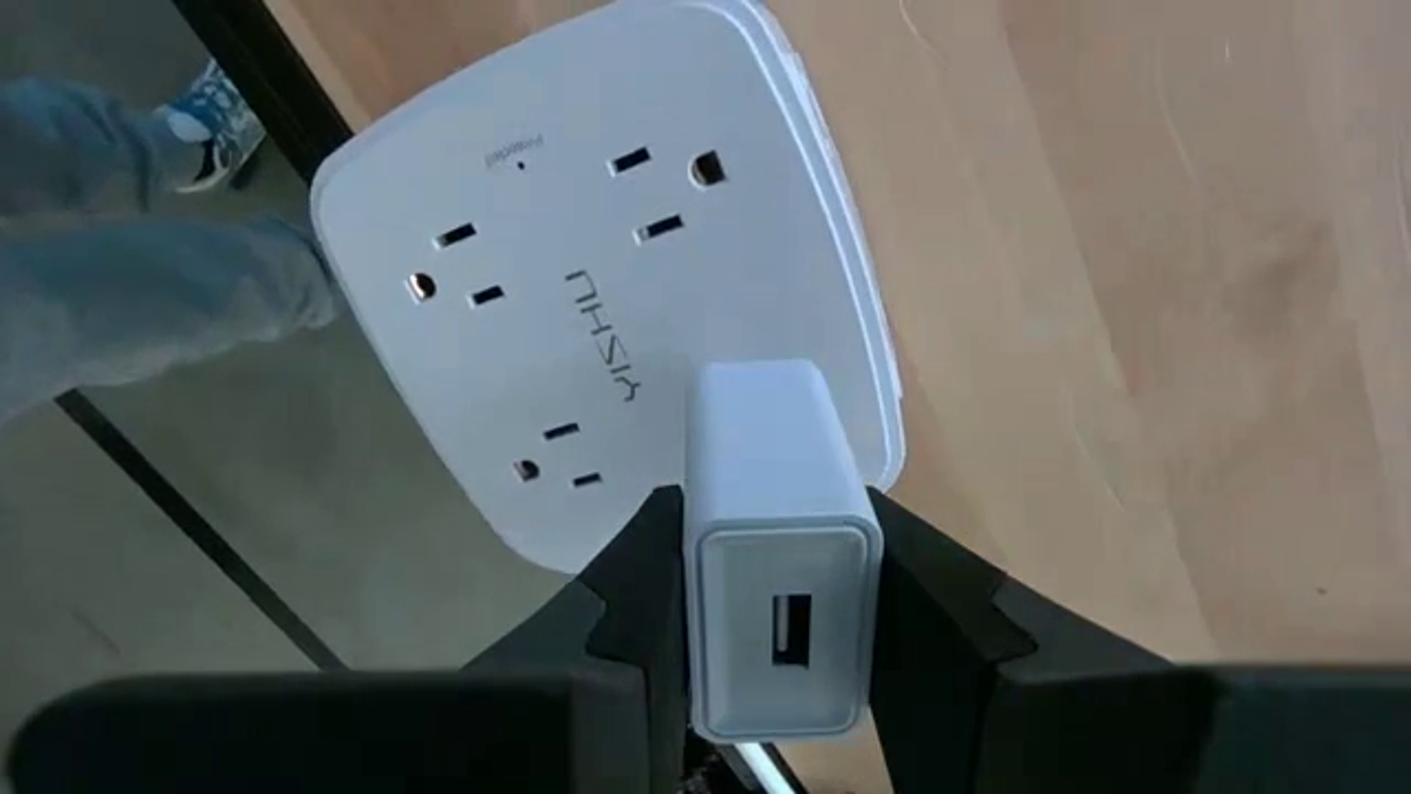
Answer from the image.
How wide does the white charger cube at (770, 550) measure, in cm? That'd be about 2.2 cm.
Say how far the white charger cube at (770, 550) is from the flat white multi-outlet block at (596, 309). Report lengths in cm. 7.6 cm or so.
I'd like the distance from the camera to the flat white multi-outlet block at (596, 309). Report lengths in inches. Approximately 5.6 in.
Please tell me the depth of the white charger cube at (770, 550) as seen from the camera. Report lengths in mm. It's 79 mm away.
